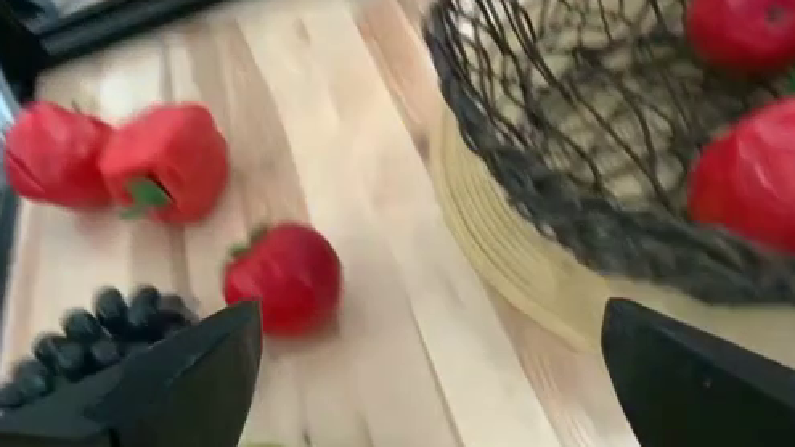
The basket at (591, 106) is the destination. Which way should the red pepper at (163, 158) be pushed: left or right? Right.
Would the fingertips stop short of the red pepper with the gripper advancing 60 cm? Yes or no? No.
